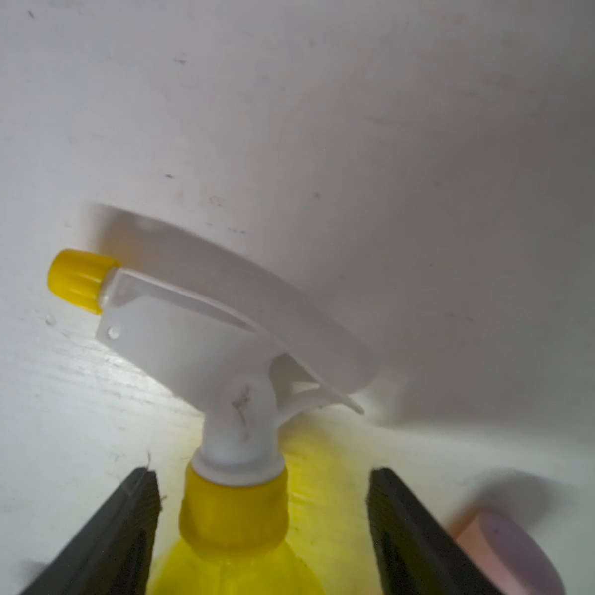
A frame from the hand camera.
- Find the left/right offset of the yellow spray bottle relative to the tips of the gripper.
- 1.0 cm to the left.
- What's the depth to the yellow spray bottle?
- 8.5 cm.
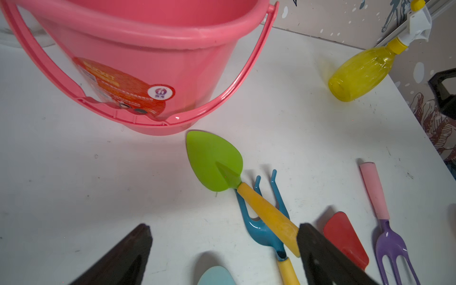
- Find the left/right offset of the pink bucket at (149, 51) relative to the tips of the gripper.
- 4.8 cm to the left.
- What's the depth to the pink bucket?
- 10.2 cm.
